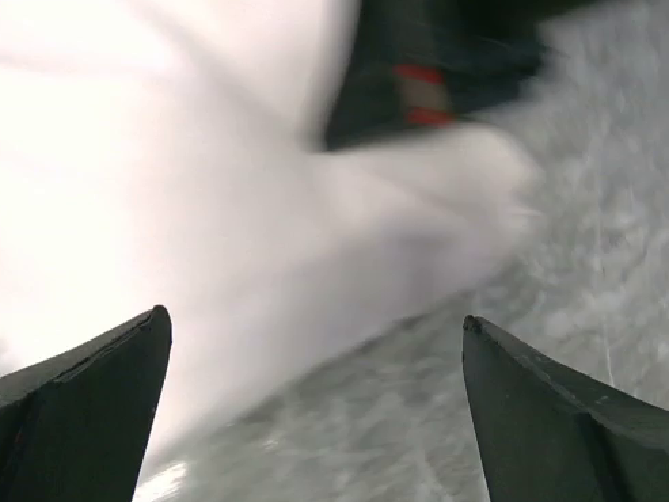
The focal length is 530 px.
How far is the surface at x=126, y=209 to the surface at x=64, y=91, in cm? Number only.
6

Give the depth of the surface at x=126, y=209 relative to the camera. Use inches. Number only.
10

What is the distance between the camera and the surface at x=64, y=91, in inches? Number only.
10

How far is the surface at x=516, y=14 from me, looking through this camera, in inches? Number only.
7

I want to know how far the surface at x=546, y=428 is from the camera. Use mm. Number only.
89

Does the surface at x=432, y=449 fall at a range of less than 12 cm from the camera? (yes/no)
No

